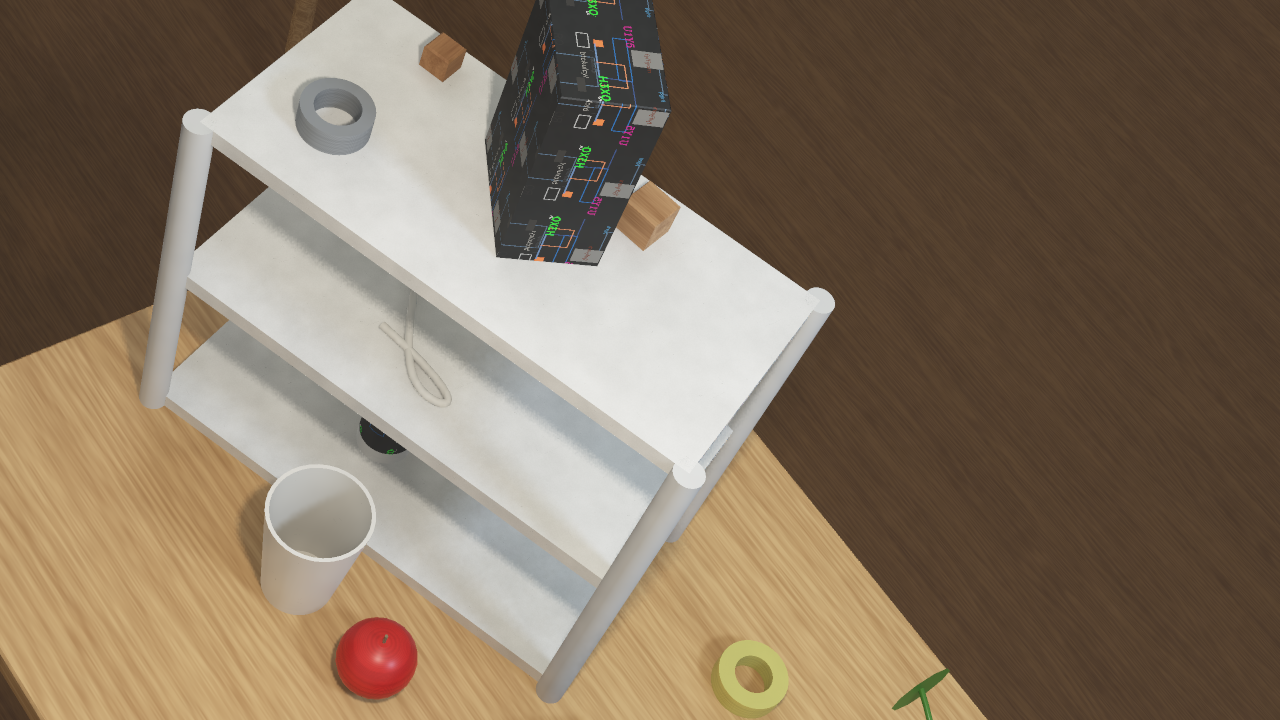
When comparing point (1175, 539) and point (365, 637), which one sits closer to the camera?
point (365, 637)

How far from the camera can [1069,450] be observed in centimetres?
261.3

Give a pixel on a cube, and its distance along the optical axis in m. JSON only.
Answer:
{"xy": [647, 215], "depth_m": 1.197}

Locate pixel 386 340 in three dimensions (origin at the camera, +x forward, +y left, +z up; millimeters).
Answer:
(1309, 184, 14)

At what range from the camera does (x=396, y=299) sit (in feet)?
4.37

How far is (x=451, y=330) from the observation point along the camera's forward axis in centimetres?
133.1

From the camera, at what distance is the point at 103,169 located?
2.37m

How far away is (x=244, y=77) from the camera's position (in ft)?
8.30

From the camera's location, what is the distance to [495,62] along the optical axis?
2.69 m

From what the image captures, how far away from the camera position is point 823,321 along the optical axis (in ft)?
4.09

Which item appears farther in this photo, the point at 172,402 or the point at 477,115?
the point at 172,402

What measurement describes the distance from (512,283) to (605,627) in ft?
0.89

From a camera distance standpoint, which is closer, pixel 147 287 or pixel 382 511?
pixel 382 511

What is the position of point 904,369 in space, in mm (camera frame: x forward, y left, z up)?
(2602, -382, -14)

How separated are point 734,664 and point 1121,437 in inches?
54.74

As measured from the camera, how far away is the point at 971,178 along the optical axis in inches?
113.04

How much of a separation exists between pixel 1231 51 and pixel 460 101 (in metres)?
2.39
